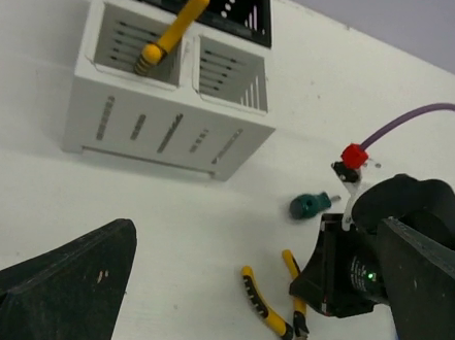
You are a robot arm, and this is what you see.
Which is closer: the green screwdriver at (305,206), the white slotted container at (198,114)? Answer in a sentence.
The green screwdriver at (305,206) and the white slotted container at (198,114) differ in depth, and the closer of them is the white slotted container.
Across, is the white slotted container at (198,114) bigger than 400 millimetres?
nope
Report the point-to-point distance between the pliers at (294,336) and the green screwdriver at (305,206). Roughly is fine. Answer in a sentence.
The 3D distance between the pliers at (294,336) and the green screwdriver at (305,206) comes to 152 millimetres.
distance the black container at (239,6) and the white slotted container at (198,114)
Roughly is fine. Answer in a sentence.
The vector from the black container at (239,6) to the white slotted container at (198,114) has a length of 205 millimetres.
